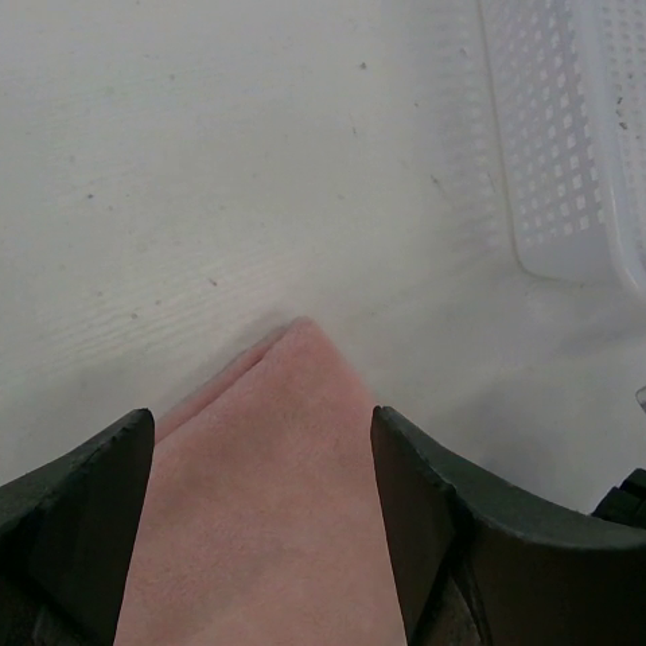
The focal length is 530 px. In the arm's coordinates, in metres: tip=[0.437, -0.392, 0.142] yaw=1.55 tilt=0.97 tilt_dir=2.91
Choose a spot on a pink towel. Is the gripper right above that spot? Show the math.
Pink towel: at (261, 544)
Spot straight below the gripper: (201, 397)
Offset right in the image ≈ 0.033 m
Offset up in the image ≈ -0.076 m
Image right, in the arm's axes = (cos(yaw), sin(yaw)) = (cos(1.55), sin(1.55)) = (0.021, 1.000)
Image up, in the arm's axes = (-sin(yaw), cos(yaw)) = (-1.000, 0.021)
Move = offset right × image right + offset up × image up = 0.033 × (0.021, 1.000) + (-0.076) × (-1.000, 0.021) = (0.077, 0.031) m
Goal = tip + move = (0.437, -0.392) + (0.077, 0.031) = (0.514, -0.361) m
Distance to move = √(0.077² + 0.031²) = 0.083 m
Lined up (within 0.02 m)? 0.083 ≥ 0.02, so no
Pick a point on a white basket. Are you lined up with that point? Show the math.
White basket: at (604, 81)
Spot straight below the gripper: (201, 397)
Offset right in the image ≈ 0.163 m
Offset up in the image ≈ 0.143 m
Image right, in the arm's axes = (cos(yaw), sin(yaw)) = (cos(1.55), sin(1.55)) = (0.021, 1.000)
Image up, in the arm's axes = (-sin(yaw), cos(yaw)) = (-1.000, 0.021)
Move = offset right × image right + offset up × image up = 0.163 × (0.021, 1.000) + 0.143 × (-1.000, 0.021) = (-0.140, 0.166) m
Goal = tip + move = (0.437, -0.392) + (-0.140, 0.166) = (0.297, -0.226) m
Distance to move = √((-0.140)² + 0.166²) = 0.217 m
Lined up (within 0.02 m)? 0.217 ≥ 0.02, so no
